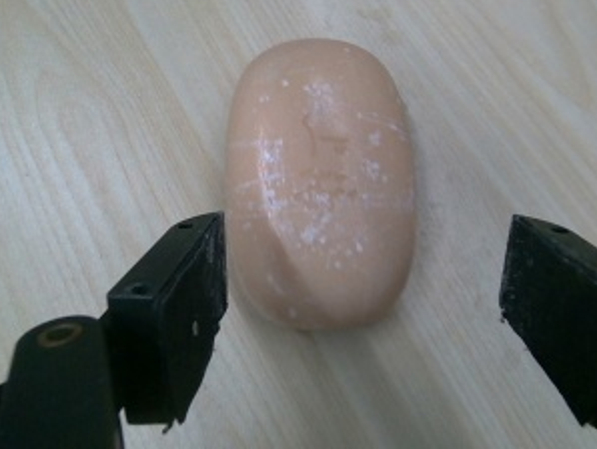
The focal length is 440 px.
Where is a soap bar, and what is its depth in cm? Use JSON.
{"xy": [321, 213], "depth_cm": 12.2}
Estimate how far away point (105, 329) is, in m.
0.065
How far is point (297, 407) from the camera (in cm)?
13.8
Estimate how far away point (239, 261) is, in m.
0.127
